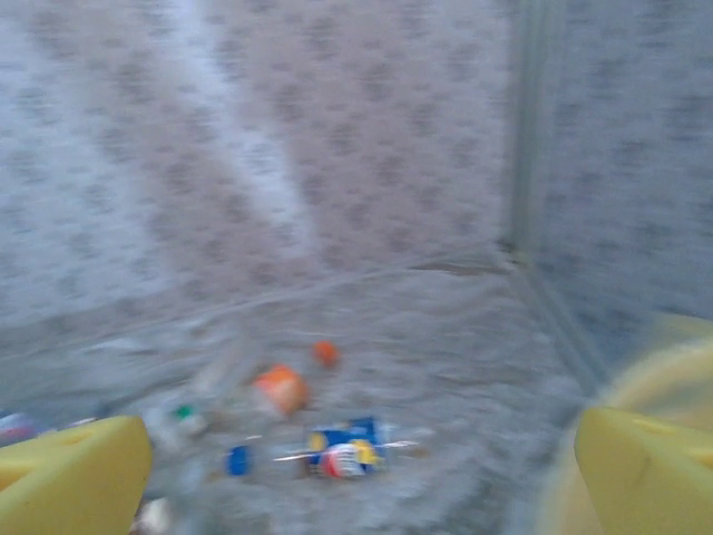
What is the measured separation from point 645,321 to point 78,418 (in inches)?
29.10

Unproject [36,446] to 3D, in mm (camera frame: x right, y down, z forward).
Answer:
(-57, 32, 76)

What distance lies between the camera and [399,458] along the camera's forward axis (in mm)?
485

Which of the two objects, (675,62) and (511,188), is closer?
(675,62)

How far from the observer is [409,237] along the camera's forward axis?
72.5 centimetres

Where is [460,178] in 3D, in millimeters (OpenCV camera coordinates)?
(158, -137, 670)

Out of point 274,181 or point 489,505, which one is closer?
point 489,505

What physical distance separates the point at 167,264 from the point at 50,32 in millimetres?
328

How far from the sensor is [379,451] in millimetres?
441

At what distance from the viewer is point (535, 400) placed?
19.99 inches

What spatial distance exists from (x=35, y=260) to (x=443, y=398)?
0.614 m

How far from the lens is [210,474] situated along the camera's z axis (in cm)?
50.9

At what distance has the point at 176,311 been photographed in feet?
2.421

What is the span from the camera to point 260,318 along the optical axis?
2.273ft

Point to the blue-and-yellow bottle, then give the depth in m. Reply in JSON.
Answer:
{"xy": [348, 449], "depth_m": 0.444}

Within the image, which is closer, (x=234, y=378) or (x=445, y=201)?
(x=234, y=378)

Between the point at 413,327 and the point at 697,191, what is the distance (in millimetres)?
364

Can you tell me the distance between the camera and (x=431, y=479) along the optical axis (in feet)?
1.514
